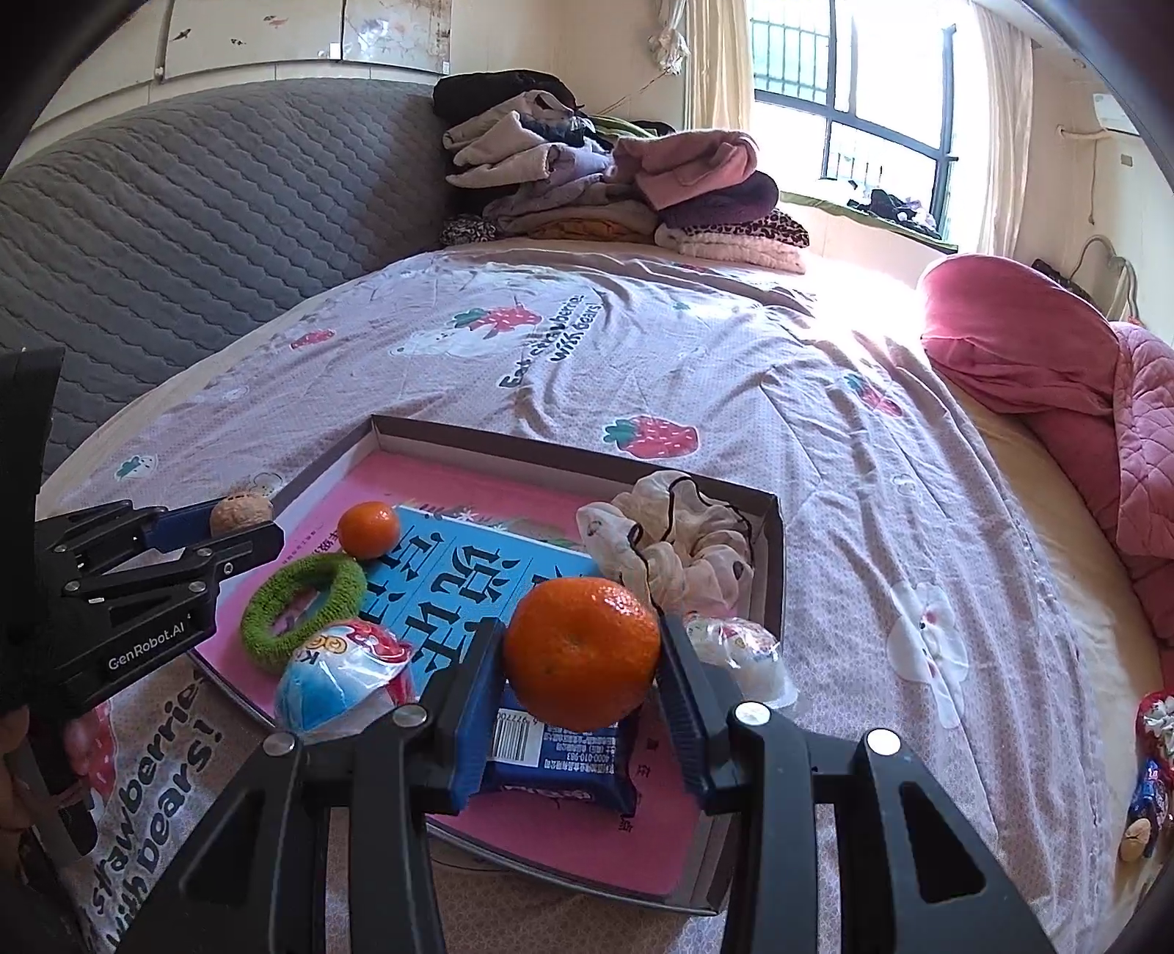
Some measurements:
Would it be incorrect to say the bright orange mandarin located at (580,641) sits farther from the lens than the blue snack packet located at (536,756)?
Answer: yes
Does the bright orange mandarin located at (580,641) fall short of being as far from the camera as the blue snack packet located at (536,756)?
Answer: yes
